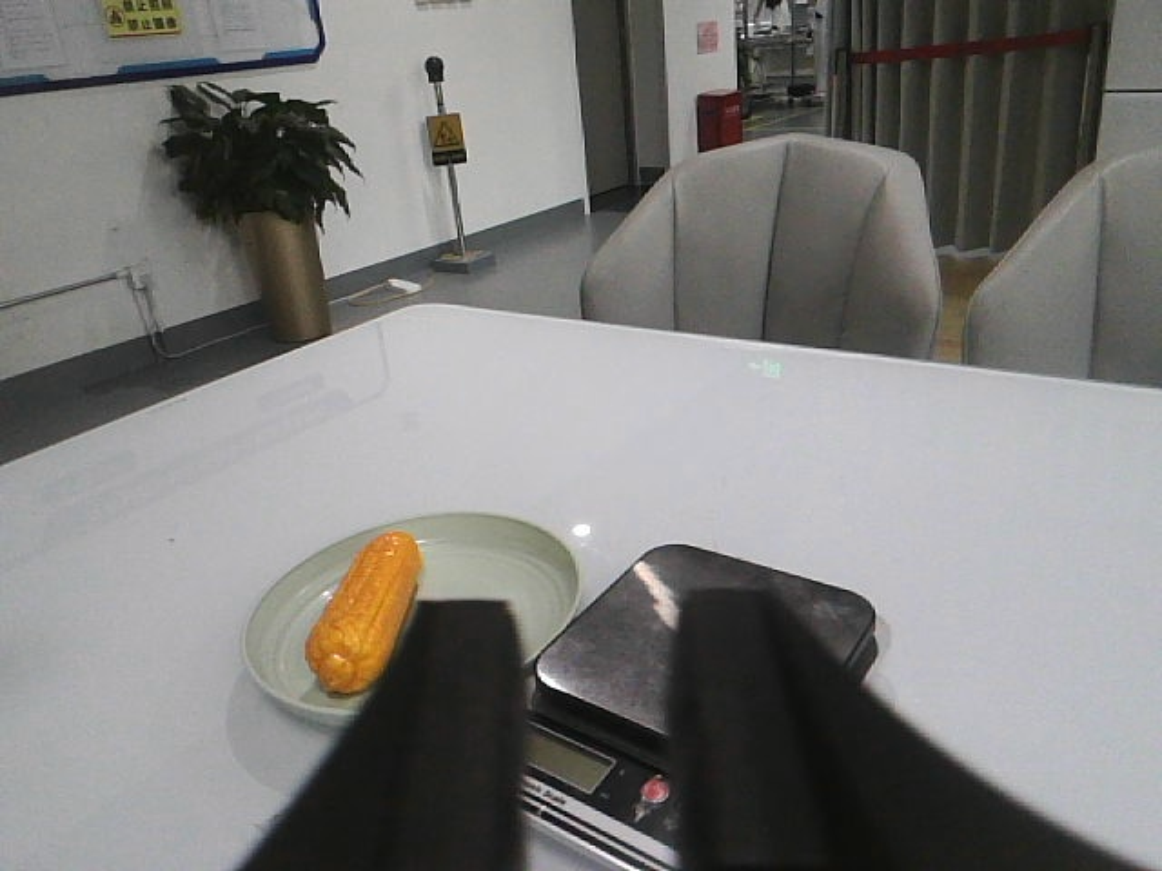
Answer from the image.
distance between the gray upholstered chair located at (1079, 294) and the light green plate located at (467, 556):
78.3 cm
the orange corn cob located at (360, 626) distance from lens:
48.3 cm
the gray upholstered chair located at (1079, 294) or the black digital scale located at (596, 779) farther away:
the gray upholstered chair
